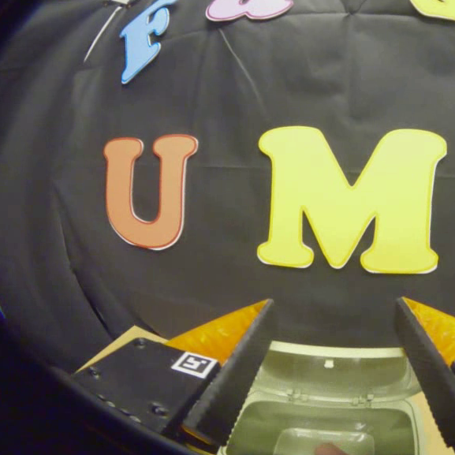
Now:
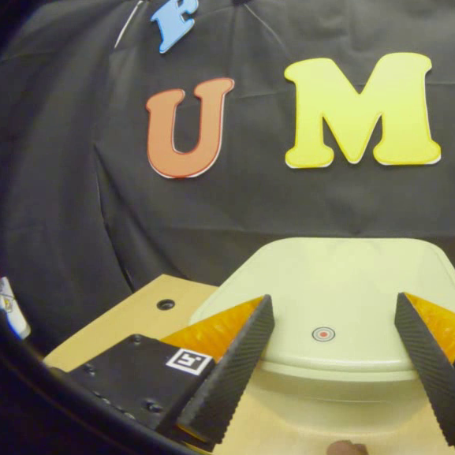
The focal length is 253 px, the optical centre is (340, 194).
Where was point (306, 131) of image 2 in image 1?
[282, 225]
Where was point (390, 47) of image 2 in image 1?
[398, 118]
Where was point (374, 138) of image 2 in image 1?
[364, 242]
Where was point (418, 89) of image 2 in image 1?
[425, 185]
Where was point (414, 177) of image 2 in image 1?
[403, 285]
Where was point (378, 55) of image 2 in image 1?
[382, 130]
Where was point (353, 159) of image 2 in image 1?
[336, 264]
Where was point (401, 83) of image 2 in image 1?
[405, 175]
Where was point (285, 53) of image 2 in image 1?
[262, 111]
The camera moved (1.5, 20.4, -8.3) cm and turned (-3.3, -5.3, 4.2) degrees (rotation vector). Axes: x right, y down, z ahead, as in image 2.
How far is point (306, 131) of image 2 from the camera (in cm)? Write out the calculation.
In image 1: (282, 225)
Lens distortion: too large to triangulate
Depth by eye ≈ 55.4 cm
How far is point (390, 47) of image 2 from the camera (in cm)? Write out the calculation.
In image 1: (398, 118)
Lens distortion: too large to triangulate
Depth by eye ≈ 48.7 cm
